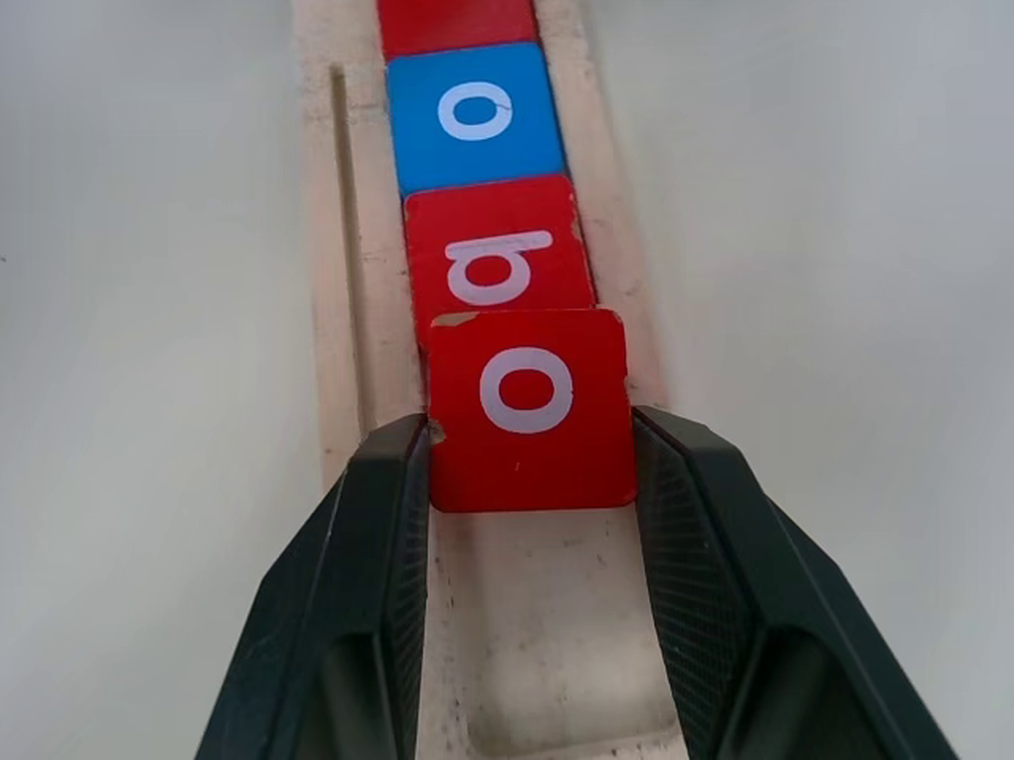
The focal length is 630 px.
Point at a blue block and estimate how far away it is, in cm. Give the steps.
Pixel: (472, 114)
Edge pixels: (394, 127), (552, 104)
Size in pixels = √((552 - 394)² + (127 - 104)²) = 160 px
Real size ≈ 3.0 cm
Distance = focal length × real size / size in pixels = 630 × 3.0 / 160 = 11.8 cm
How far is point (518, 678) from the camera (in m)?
0.10
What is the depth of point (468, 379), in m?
0.10
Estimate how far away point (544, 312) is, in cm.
9.8
